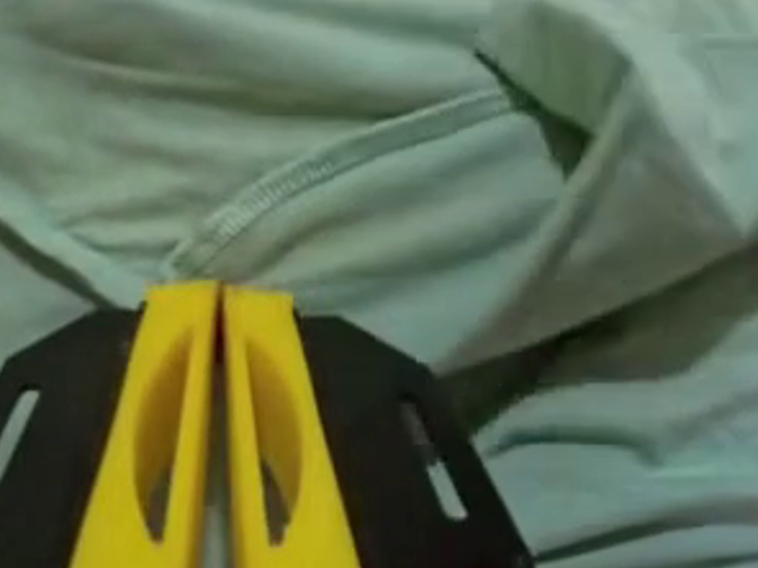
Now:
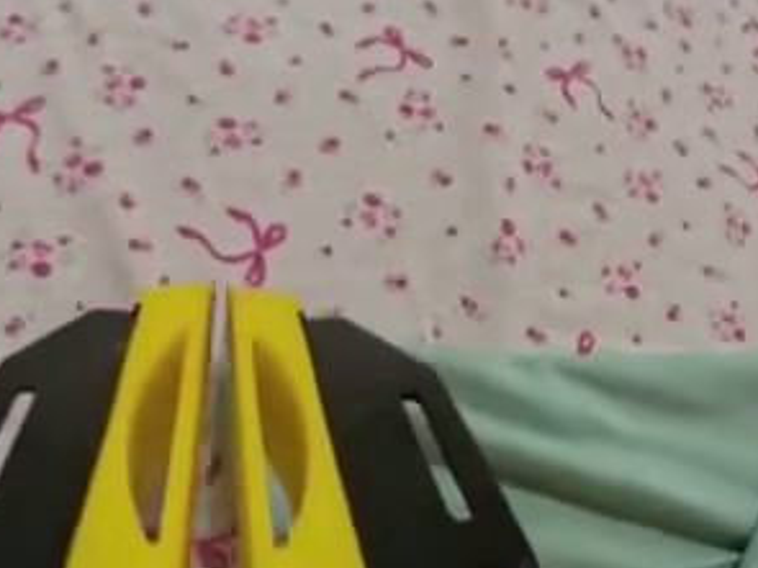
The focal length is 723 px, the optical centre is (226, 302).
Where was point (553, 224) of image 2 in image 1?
out of view
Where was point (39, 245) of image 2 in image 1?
out of view
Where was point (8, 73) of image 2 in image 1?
out of view
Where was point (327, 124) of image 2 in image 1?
out of view
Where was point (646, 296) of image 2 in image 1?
out of view
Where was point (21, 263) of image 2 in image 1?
out of view
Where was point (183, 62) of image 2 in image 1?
out of view
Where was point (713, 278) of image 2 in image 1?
out of view
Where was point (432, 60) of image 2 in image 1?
out of view
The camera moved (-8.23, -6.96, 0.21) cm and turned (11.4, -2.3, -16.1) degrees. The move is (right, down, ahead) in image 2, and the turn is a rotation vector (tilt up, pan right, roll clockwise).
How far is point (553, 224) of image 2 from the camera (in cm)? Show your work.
Match in image 1: out of view, so can't triangulate
Depth by eye ~ 21.8 cm
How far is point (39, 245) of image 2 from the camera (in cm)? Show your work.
Match in image 1: out of view, so can't triangulate
Depth by eye ~ 20.1 cm
